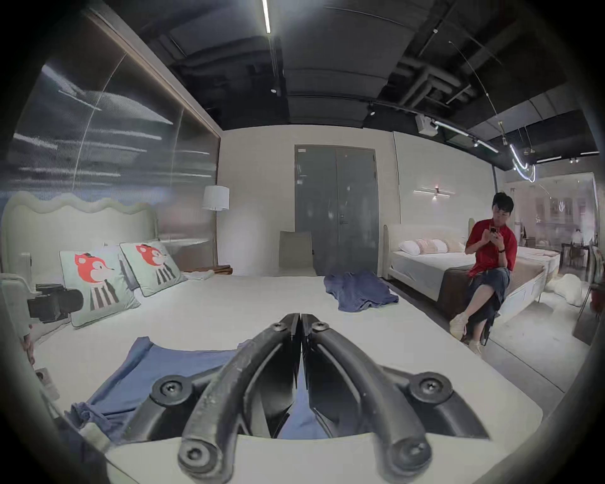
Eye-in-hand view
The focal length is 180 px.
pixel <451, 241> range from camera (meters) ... 2.4
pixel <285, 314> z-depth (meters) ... 0.7
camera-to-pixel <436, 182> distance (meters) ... 2.8
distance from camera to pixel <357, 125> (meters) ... 2.7
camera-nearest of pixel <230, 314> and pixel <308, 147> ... pixel <230, 314>
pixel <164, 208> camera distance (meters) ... 1.6
